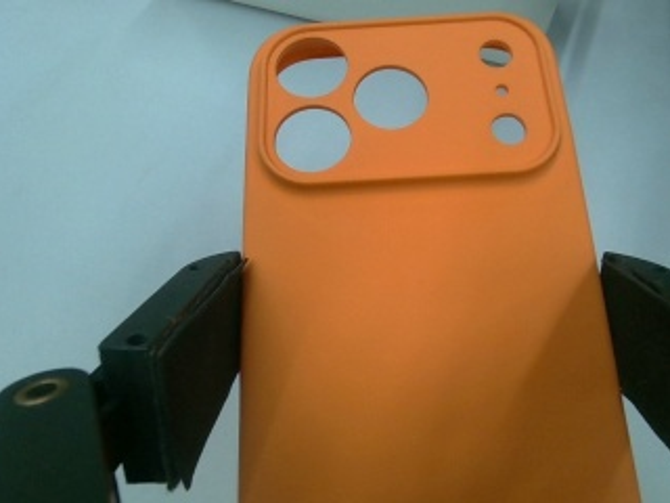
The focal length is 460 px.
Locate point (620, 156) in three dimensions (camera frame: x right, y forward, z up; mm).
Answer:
(148, 223, 49)

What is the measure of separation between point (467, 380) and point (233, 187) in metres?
0.19

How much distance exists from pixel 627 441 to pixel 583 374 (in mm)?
13

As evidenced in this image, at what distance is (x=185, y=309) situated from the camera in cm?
7.3

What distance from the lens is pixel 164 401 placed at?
62 millimetres

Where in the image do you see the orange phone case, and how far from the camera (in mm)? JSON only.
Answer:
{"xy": [419, 304], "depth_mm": 83}

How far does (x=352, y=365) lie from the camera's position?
0.08 metres

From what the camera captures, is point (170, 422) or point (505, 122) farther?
point (505, 122)

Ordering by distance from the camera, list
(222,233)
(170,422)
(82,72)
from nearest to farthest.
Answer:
1. (170,422)
2. (222,233)
3. (82,72)

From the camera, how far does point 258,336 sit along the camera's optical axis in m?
0.09

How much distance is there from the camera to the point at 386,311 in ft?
0.27

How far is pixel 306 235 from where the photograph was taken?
0.09 m

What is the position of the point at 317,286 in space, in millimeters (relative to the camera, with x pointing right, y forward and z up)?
(-3, 86, -6)

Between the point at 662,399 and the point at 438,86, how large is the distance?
0.232ft

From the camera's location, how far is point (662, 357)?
0.07 m

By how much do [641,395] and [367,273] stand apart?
0.168 feet

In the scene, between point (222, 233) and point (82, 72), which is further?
point (82, 72)

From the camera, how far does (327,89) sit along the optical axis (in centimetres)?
26.8
